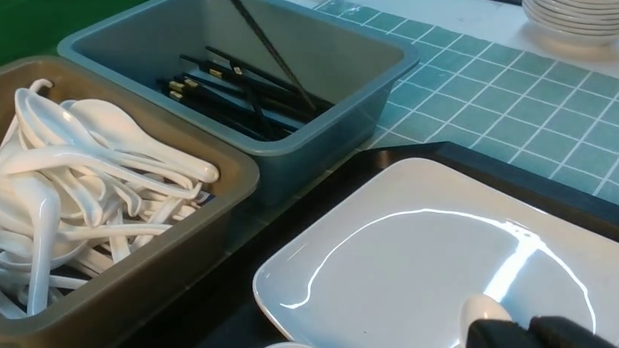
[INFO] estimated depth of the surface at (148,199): 519 mm
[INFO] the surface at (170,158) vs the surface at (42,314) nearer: the surface at (42,314)
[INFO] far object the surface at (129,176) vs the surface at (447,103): the surface at (447,103)
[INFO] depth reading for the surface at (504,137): 698 mm
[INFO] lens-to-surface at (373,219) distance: 575 mm
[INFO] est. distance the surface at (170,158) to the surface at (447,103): 344 mm
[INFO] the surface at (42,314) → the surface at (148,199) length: 149 mm
